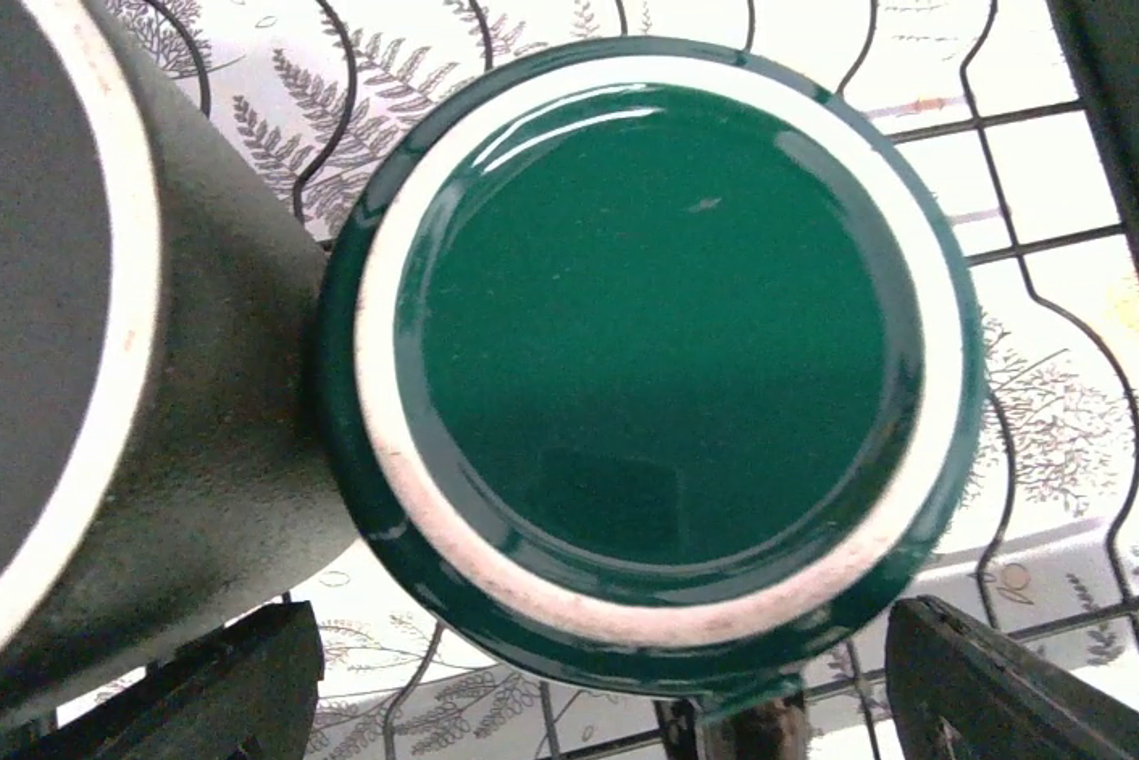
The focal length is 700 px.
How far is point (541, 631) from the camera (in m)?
0.072
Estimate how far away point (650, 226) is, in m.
0.081
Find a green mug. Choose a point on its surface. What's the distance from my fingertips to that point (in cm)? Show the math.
Where the fingertips would meet: at (600, 637), depth: about 9.5 cm
Green mug: at (647, 362), depth: about 7.9 cm
Forward = object depth - fingertip depth = 7.9 - 9.5 = -1.6 cm
Right of the fingertips: about 0.5 cm
Down from the fingertips: about -3.7 cm
Straight-line distance = sqrt(forward^2 + right^2 + down^2) = sqrt((-1.6)^2 + 0.5^2 + (-3.7)^2) = 4.1 cm
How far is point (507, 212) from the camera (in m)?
0.080
